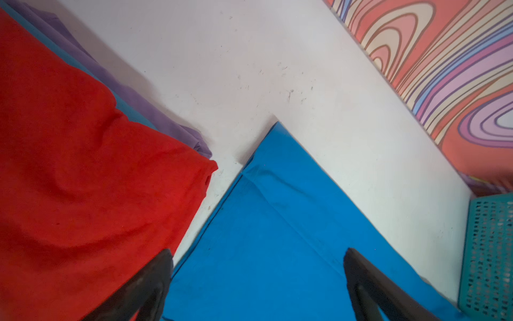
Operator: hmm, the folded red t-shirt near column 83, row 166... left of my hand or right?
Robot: The answer is left.
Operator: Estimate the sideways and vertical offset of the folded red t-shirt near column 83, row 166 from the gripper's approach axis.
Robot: You'd move 12.6 centimeters to the left and 2.4 centimeters up.
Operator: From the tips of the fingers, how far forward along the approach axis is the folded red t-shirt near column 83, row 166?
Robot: Roughly 5.4 centimeters.
